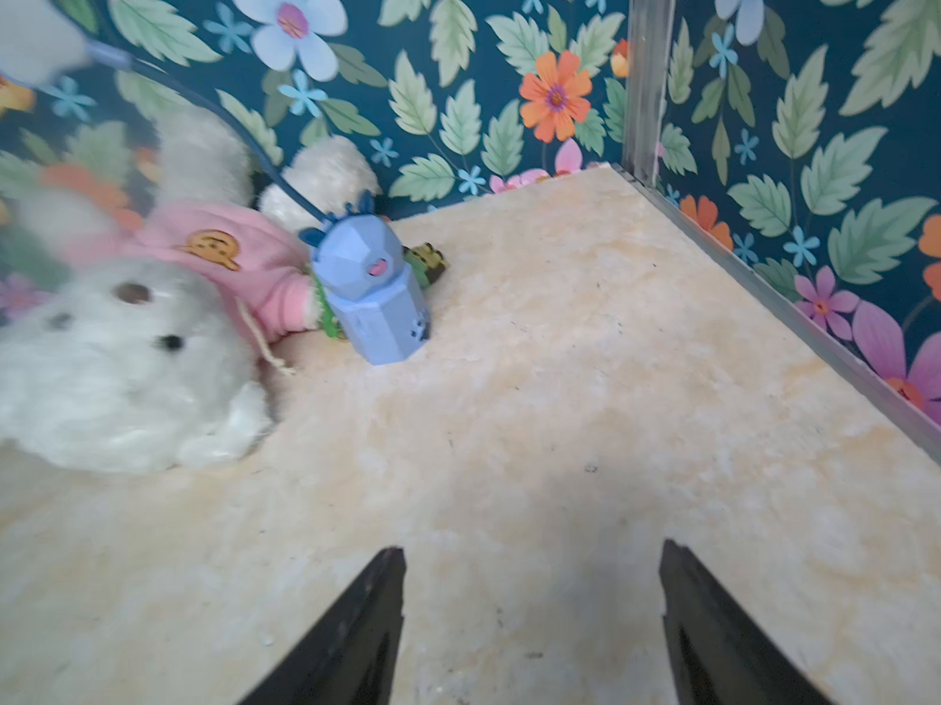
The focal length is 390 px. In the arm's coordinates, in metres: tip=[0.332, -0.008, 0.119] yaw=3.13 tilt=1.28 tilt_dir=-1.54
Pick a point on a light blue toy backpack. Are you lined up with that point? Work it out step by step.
Light blue toy backpack: at (373, 292)
Going straight down, the gripper lands at: (558, 667)
Error right in the image ≈ -0.111 m
Error up in the image ≈ 0.187 m
Image right, in the arm's axes = (cos(yaw), sin(yaw)) = (cos(3.13), sin(3.13)) = (-1.000, 0.012)
Image up, in the arm's axes = (-sin(yaw), cos(yaw)) = (-0.012, -1.000)
Move = error right × image right + error up × image up = -0.111 × (-1.000, 0.012) + 0.187 × (-0.012, -1.000) = (0.109, -0.188) m
Target = tip + move = (0.332, -0.008) + (0.109, -0.188) = (0.441, -0.196) m
Distance to move = √(0.109² + (-0.188)²) = 0.217 m
Lined up (within 0.02 m)? 0.217 ≥ 0.02, so no
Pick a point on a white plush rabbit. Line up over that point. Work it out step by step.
White plush rabbit: at (110, 365)
Going straight down, the gripper lands at: (558, 667)
Error right in the image ≈ -0.227 m
Error up in the image ≈ 0.110 m
Image right, in the arm's axes = (cos(yaw), sin(yaw)) = (cos(3.13), sin(3.13)) = (-1.000, 0.012)
Image up, in the arm's axes = (-sin(yaw), cos(yaw)) = (-0.012, -1.000)
Move = error right × image right + error up × image up = -0.227 × (-1.000, 0.012) + 0.110 × (-0.012, -1.000) = (0.226, -0.113) m
Target = tip + move = (0.332, -0.008) + (0.226, -0.113) = (0.558, -0.121) m
Distance to move = √(0.226² + (-0.113)²) = 0.253 m
Already lined up (within 0.02 m)? 0.253 ≥ 0.02, so no
